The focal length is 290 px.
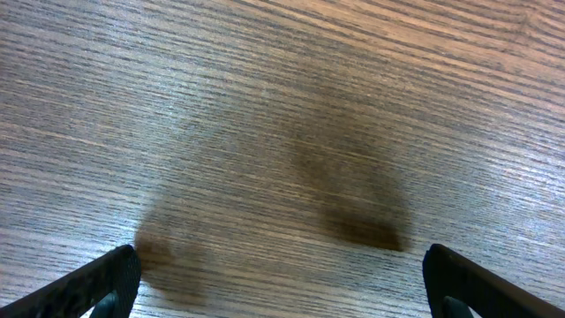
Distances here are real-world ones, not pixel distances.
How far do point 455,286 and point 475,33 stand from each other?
3.28 inches

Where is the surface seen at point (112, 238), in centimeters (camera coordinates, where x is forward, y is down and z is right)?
(10.0, 2.7, -6.0)

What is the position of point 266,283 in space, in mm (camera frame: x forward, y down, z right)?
(105, 45, -6)

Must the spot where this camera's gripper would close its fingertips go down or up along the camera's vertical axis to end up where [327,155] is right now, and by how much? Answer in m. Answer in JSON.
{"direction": "up", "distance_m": 0.035}

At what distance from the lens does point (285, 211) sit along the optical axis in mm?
102

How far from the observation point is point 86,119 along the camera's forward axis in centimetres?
9.5

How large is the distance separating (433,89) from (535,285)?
0.087 m

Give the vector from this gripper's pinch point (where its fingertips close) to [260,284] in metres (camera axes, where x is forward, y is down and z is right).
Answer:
(0.009, 0.012, -0.007)

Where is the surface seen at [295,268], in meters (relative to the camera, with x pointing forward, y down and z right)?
(0.105, 0.039, 0.004)

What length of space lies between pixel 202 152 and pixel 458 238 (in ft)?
0.325

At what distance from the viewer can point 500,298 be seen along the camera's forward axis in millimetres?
63

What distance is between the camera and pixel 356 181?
10.2 centimetres

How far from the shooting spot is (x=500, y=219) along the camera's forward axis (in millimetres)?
106

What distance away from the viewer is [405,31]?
9.7cm

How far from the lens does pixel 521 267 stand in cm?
10.9

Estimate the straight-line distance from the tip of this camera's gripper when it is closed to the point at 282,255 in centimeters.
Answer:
0.9

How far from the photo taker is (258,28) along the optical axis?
0.094 m

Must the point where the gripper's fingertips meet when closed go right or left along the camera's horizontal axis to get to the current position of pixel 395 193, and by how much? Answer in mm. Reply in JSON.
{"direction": "right", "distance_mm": 41}

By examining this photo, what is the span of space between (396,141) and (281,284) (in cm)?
6.6

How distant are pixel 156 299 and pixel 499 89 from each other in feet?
0.472

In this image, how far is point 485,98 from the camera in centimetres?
10.1

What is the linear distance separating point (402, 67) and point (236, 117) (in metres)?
0.059
